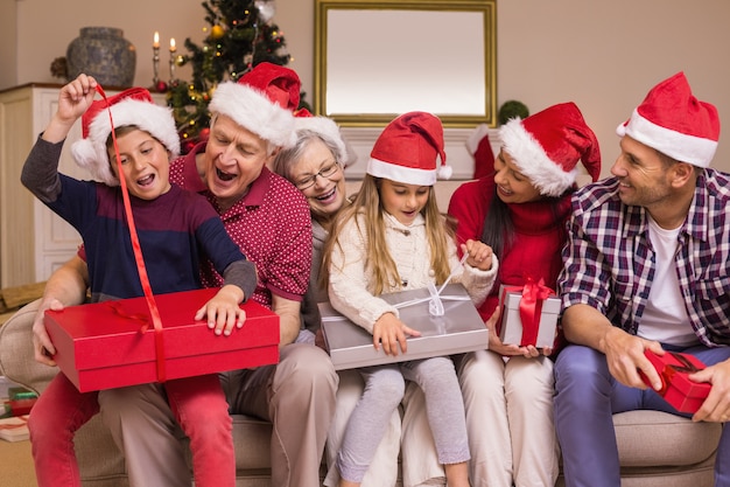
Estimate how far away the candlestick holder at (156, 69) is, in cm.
497.5
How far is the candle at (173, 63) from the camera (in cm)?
493.0
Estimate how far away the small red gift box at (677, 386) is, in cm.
173.1
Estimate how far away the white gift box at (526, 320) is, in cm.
204.7
